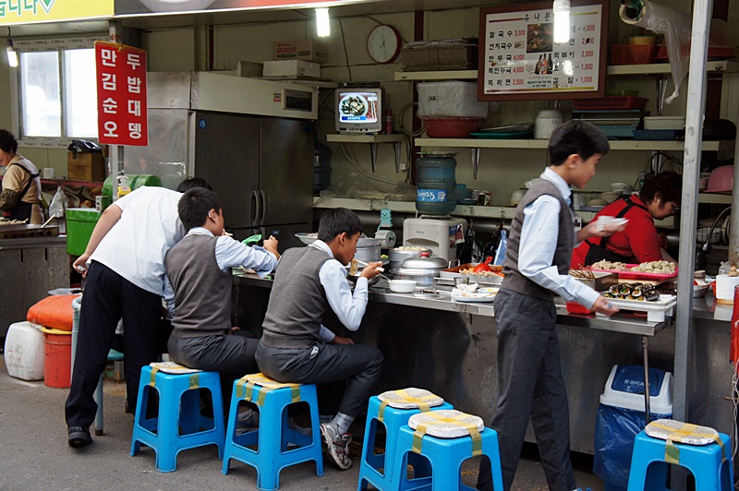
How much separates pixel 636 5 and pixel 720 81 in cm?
158

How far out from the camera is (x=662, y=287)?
4.25 metres

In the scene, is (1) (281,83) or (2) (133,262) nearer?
(2) (133,262)

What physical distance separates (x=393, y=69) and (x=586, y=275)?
14.5ft

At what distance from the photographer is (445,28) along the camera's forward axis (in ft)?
24.9

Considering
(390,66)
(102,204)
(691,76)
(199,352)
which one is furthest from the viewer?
(390,66)

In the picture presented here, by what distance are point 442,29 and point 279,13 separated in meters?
1.66

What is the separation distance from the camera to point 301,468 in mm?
4344

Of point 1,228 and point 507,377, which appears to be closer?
point 507,377

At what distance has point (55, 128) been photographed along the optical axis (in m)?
10.4

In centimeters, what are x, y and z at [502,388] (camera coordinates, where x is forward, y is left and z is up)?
(356, -58, -63)

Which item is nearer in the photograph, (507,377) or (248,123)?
(507,377)

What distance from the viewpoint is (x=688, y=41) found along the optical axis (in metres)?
5.89

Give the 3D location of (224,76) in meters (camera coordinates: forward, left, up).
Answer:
(6.98, 1.24, 1.46)

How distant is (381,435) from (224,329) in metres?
1.20

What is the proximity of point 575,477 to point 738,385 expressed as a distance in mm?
1004

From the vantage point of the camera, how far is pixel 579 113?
6.47 meters

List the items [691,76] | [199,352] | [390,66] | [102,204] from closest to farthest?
1. [691,76]
2. [199,352]
3. [102,204]
4. [390,66]

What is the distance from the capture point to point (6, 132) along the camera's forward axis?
7.46 metres

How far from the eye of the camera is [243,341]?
4.38 m

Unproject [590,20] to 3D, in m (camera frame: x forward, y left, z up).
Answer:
(6.28, -1.71, 1.74)

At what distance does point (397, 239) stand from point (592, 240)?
2.59 metres

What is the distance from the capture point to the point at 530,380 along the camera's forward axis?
11.5ft
